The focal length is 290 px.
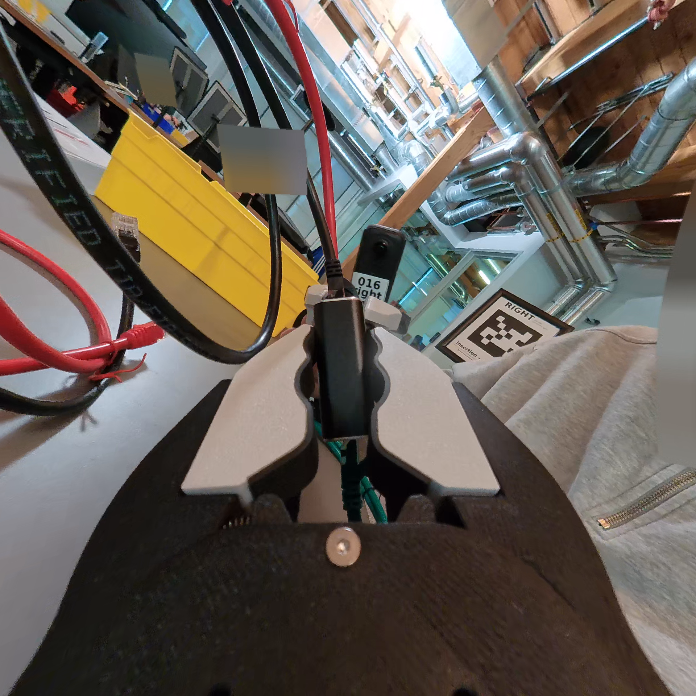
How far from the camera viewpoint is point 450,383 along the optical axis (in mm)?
91

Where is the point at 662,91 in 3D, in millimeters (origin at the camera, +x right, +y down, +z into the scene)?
(2302, -1875, 2138)

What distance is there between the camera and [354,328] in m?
0.120

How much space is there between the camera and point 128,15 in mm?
4213

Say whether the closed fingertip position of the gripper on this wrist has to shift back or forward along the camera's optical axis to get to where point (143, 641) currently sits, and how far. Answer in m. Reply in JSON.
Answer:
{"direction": "back", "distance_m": 0.104}

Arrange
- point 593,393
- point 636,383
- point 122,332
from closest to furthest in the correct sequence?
point 122,332
point 636,383
point 593,393

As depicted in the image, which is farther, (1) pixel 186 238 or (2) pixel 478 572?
(1) pixel 186 238

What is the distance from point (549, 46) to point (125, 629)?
3906 mm

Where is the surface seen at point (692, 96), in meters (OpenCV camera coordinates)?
(1.704, -1.246, 1.446)

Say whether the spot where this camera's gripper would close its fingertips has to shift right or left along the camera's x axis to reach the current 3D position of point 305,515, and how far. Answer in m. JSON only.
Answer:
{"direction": "left", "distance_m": 0.026}

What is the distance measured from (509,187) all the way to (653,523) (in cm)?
327.5

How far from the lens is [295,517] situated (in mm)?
178

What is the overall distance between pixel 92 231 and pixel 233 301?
1.164 feet

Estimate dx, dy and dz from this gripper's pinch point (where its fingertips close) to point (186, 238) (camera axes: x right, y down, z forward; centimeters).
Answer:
(-19.8, -12.6, 21.6)

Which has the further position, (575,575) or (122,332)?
(122,332)

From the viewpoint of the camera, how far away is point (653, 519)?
22.5 centimetres

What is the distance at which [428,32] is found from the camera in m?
2.133

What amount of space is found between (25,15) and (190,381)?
2650 millimetres

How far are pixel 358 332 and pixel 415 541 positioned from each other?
0.080m

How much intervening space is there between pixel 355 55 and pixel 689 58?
3.395 m

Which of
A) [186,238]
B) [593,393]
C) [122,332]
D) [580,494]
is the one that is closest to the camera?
[122,332]

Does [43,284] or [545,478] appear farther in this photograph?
[43,284]

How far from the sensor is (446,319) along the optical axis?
4677mm

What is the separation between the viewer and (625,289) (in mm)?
2675

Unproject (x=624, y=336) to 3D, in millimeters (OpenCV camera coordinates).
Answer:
(326, -14, 345)

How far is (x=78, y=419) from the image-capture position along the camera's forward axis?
13.0 centimetres

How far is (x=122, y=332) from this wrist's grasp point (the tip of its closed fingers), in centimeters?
13.0
